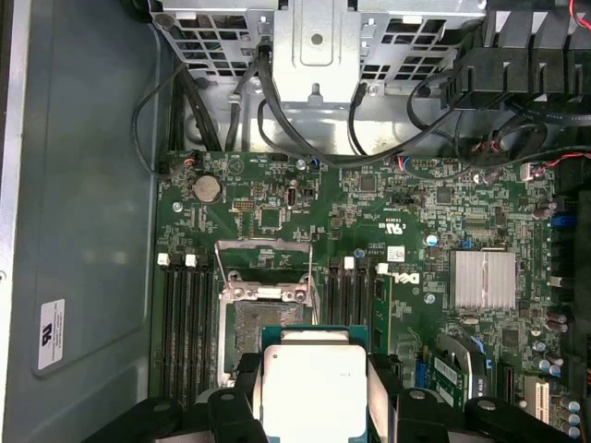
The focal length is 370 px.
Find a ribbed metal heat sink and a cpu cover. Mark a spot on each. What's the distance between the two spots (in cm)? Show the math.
Ribbed metal heat sink: at (482, 280), depth ~ 26.4 cm
Cpu cover: at (268, 293), depth ~ 27.2 cm
Difference in the image plane ~ 15.6 cm
Depth difference = 27.2 - 26.4 = 0.8 cm
Straight-line distance = sqrt(difference in the image plane**2 + depth difference**2) = sqrt(15.6**2 + 0.8**2) = 15.6 cm
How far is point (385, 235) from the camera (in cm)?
27.8
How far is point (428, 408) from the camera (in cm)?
10.3
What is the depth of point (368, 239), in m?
0.28
